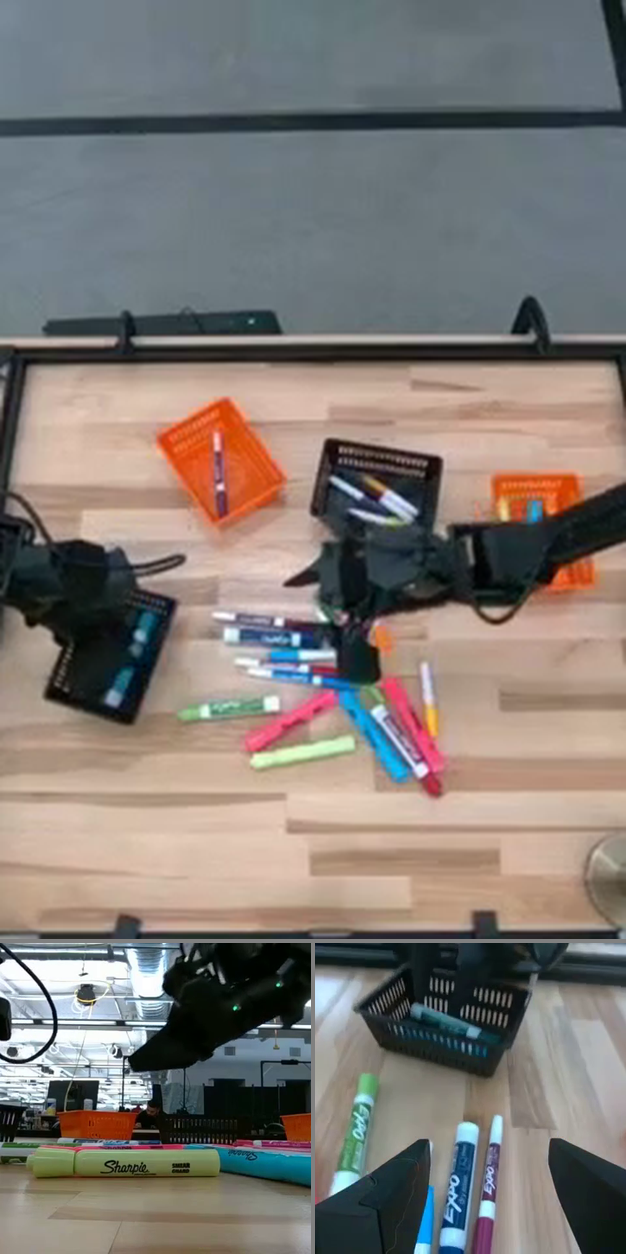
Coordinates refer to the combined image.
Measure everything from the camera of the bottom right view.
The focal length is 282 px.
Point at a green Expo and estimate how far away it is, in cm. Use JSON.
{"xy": [354, 1132], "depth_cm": 21.6}
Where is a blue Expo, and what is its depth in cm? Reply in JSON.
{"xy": [461, 1181], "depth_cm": 19.5}
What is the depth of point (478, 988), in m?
0.305
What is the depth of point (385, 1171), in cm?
7.8
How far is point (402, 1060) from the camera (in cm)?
29.9
